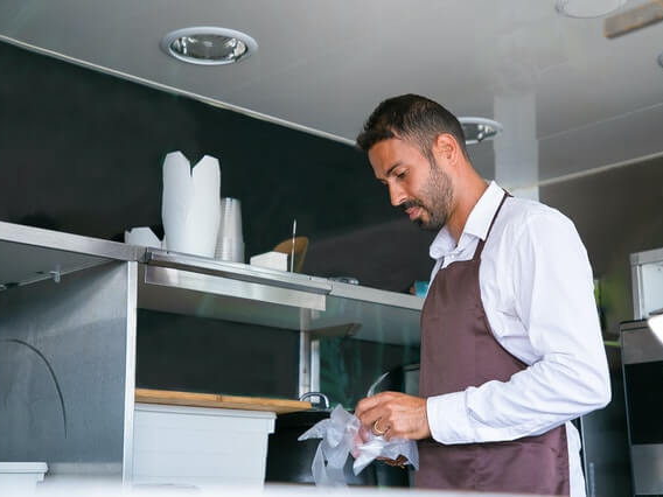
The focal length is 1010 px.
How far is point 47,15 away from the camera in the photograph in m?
2.60

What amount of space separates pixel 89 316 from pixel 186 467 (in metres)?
0.44

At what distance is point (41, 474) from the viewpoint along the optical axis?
230 centimetres

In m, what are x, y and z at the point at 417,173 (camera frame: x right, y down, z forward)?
(0.16, -0.14, 1.83)

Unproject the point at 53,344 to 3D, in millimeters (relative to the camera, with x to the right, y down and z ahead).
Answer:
(-677, 234, 2464)

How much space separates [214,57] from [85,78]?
379 millimetres

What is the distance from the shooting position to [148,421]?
2424mm

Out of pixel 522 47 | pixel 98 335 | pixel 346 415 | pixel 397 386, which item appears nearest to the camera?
pixel 346 415

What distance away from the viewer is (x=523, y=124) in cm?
338

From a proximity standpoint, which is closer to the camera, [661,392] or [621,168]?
[661,392]

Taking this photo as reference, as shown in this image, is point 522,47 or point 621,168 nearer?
point 522,47

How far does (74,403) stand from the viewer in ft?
7.70

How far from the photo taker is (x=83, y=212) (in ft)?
9.20

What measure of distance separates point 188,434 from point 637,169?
7.04ft

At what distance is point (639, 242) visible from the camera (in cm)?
376

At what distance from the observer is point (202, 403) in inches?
96.2

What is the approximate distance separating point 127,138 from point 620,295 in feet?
6.40

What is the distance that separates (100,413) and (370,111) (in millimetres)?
1472

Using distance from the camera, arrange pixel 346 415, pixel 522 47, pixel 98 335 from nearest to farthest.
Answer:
pixel 346 415 → pixel 98 335 → pixel 522 47

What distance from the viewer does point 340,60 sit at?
2879 millimetres

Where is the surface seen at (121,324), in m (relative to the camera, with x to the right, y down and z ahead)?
(-0.47, 0.17, 2.25)

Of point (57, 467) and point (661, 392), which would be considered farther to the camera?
point (661, 392)

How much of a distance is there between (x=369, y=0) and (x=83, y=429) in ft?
4.07
